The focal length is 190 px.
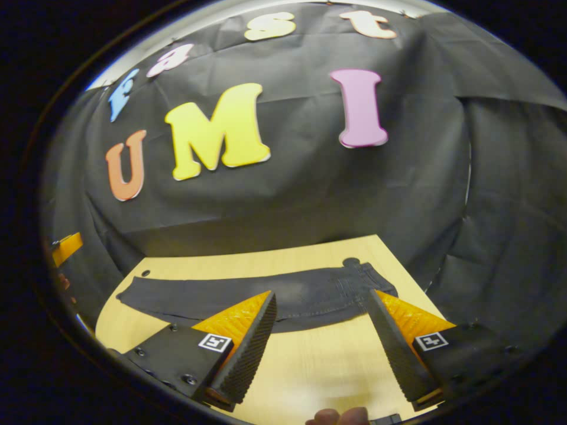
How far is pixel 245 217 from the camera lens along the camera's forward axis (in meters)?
0.612

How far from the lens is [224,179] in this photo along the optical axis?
1.823 ft

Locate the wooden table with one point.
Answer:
[320,366]

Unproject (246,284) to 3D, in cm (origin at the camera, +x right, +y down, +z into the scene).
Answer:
(-11.3, 22.9, 50.5)

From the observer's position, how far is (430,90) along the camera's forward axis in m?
0.341

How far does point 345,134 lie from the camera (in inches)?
18.10

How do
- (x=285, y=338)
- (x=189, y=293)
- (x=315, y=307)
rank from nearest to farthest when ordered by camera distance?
(x=285, y=338), (x=315, y=307), (x=189, y=293)

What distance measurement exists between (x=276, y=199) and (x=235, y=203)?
0.133 metres

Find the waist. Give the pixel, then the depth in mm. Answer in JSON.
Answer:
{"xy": [365, 277], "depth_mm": 436}

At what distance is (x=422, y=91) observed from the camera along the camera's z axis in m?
0.353

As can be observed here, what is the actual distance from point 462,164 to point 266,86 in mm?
720

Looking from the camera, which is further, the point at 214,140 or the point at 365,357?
the point at 214,140

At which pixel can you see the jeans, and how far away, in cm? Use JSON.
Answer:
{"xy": [248, 291], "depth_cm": 47.4}

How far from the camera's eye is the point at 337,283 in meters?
0.439

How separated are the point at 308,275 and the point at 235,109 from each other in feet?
1.911

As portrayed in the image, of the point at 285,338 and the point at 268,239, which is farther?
the point at 268,239

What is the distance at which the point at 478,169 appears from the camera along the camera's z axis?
1.327 ft

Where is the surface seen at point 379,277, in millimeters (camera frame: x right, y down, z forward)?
(240, 193, 417)

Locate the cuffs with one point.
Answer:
[129,293]

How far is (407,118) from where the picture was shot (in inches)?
16.05

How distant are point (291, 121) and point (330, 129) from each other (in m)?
0.111
